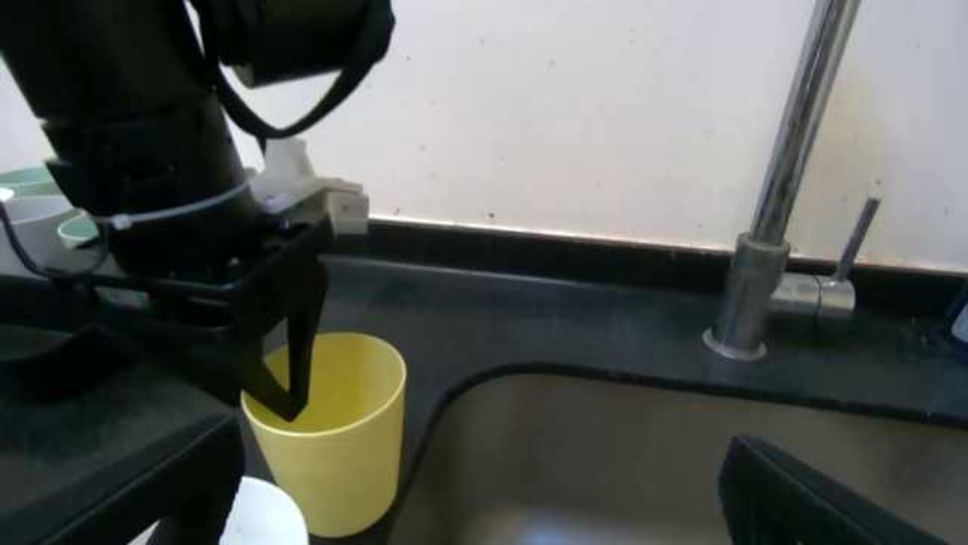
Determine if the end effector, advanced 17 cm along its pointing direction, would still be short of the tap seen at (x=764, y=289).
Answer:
yes
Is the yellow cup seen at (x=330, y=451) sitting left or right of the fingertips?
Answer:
left
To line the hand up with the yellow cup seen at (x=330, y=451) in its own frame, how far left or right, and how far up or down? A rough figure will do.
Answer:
left by 7 cm, then down by 10 cm
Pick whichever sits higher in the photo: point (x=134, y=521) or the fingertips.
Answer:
the fingertips
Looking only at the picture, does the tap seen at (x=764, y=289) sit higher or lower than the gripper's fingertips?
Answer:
higher
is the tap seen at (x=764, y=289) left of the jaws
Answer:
no
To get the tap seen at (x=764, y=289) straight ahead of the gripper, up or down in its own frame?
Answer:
down
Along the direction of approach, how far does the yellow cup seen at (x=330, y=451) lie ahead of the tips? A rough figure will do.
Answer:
about 8 cm
